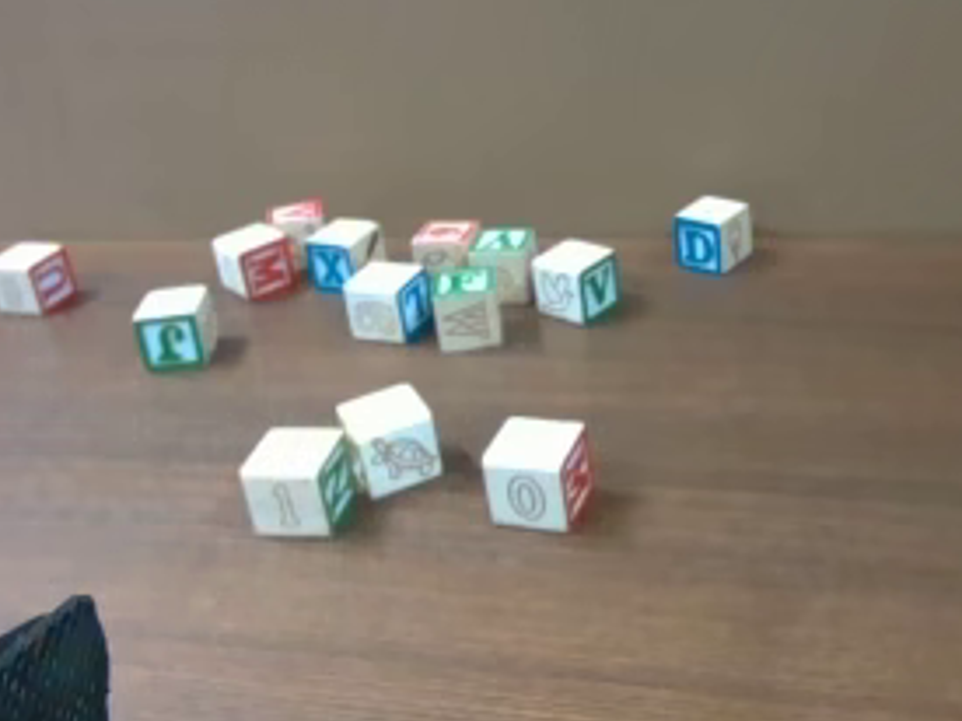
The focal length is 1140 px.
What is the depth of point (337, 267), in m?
0.609
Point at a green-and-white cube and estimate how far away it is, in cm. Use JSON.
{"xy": [467, 288], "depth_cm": 54.3}
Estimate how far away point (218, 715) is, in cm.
34.6
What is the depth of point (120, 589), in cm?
40.3
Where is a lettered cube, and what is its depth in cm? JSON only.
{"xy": [390, 418], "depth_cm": 44.1}
